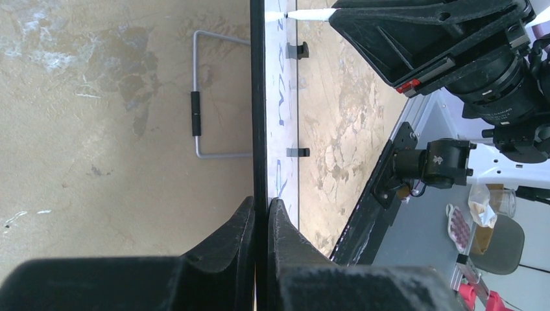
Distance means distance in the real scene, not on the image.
Prompt: The point at (233,110) from the point at (253,146), distance?
Response: Measured point to point, the point at (233,110) and the point at (253,146) are 261 mm apart.

Prompt: What distance is the point at (62,237) from the camera at?
Response: The point at (62,237) appears at a camera distance of 257 mm.

Prompt: camera to the point at (233,110) distance pls
Response: The point at (233,110) is at a depth of 365 mm.

Prompt: Checking: how far is the point at (349,220) from my camera right now?
Response: Measured from the camera, the point at (349,220) is 521 mm away.

Prompt: Is the point at (490,155) farther from the camera than the point at (456,250), or is it the other way around?
Response: Out of the point at (490,155) and the point at (456,250), the one further from the camera is the point at (456,250).

